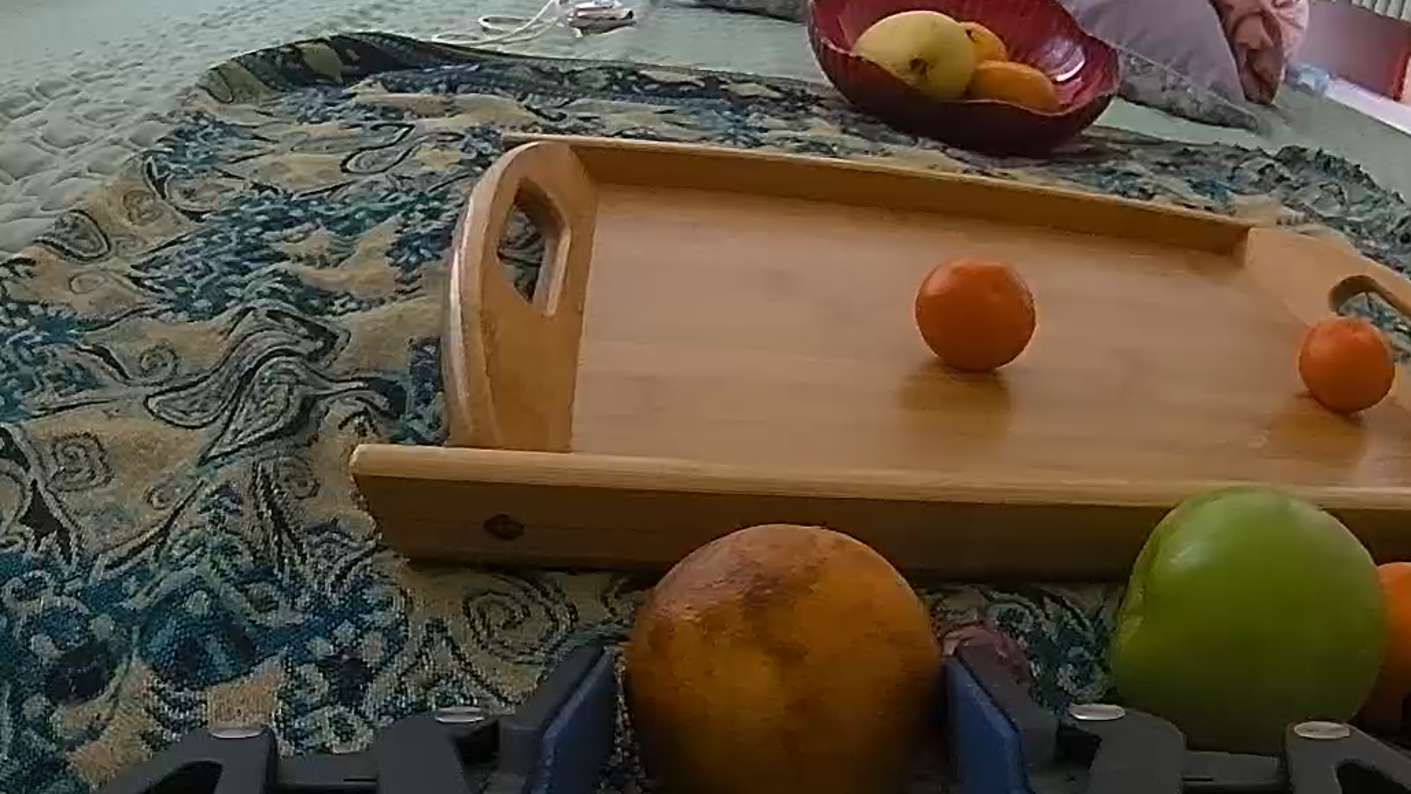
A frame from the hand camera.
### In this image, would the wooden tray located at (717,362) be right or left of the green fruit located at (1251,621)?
left

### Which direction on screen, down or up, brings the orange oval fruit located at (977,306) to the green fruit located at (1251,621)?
down

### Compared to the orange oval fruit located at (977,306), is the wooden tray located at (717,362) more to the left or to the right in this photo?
left

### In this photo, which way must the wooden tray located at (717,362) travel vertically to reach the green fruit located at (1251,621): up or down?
down

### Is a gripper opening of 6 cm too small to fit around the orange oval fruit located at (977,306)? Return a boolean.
false

